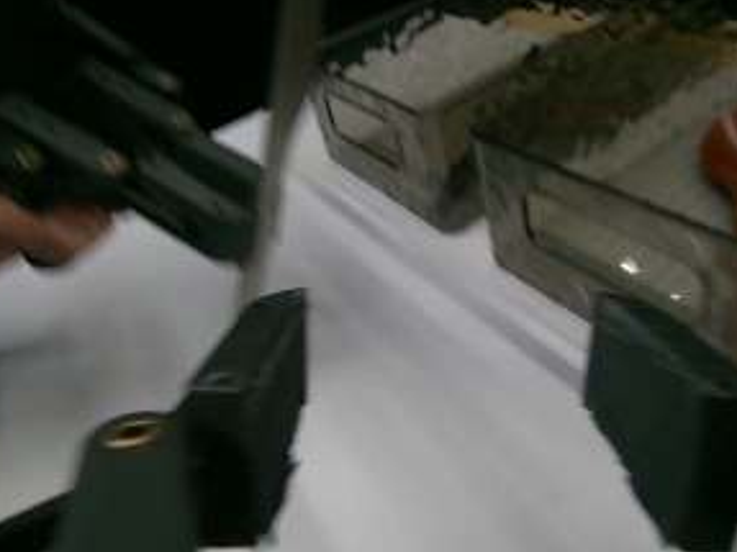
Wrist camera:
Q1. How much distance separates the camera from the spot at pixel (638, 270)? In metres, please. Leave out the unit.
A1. 0.258

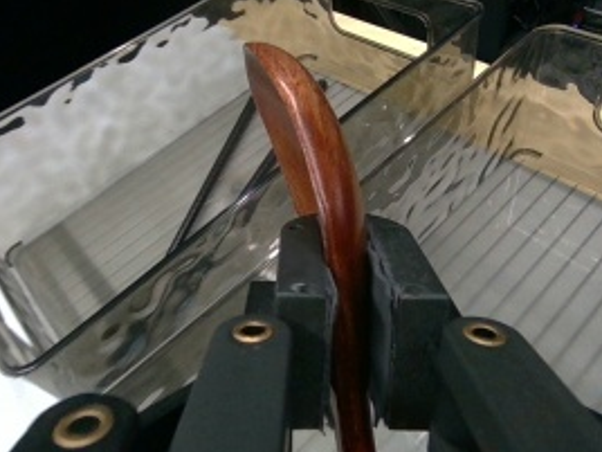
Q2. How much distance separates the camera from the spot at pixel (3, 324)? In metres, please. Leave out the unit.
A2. 0.180

